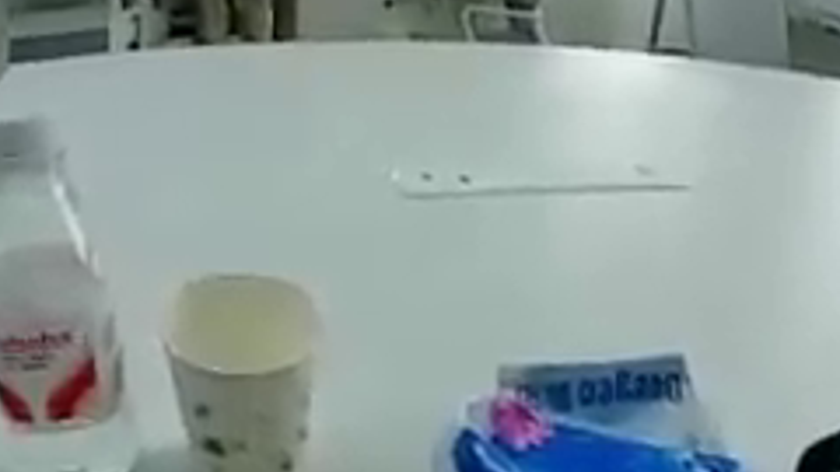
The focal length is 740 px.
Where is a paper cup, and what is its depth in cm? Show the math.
Location: (239, 333)
Opposite edges: (176, 389), (309, 389)
Span in pixels = 309 - 176 = 133 px
Real span: about 5.2 cm
Distance = focal length * real span / span in pixels = 740 * 5.2 / 133 = 28.9 cm
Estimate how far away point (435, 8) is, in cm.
324.1
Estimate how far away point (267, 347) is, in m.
0.31
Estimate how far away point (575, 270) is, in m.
0.52
